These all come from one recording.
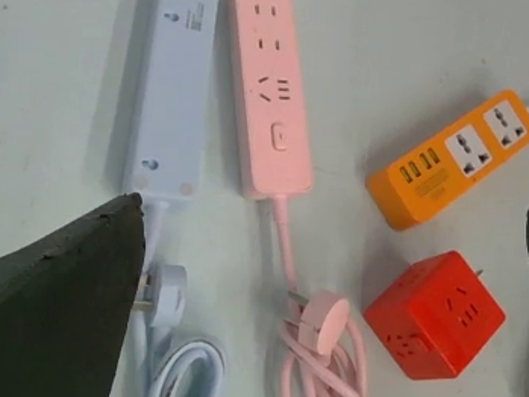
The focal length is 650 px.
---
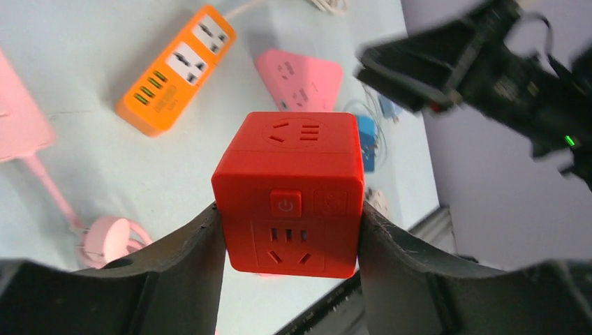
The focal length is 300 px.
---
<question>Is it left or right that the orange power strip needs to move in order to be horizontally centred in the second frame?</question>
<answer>right</answer>
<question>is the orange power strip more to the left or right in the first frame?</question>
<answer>right</answer>
